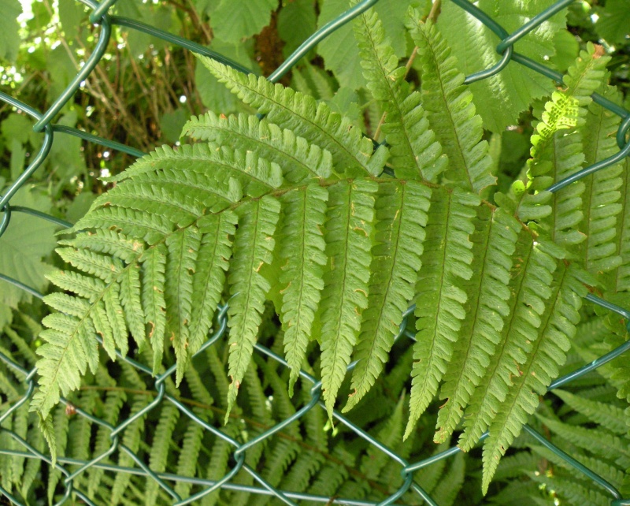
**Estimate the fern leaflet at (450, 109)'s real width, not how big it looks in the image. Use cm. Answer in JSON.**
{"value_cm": 2.3}

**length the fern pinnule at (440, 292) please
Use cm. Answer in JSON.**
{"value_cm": 12.2}

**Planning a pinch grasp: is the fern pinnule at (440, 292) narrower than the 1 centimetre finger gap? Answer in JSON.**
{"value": false}

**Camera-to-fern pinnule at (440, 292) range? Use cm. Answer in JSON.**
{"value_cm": 38.3}

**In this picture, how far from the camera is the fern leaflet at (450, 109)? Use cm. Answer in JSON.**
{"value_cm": 38.8}

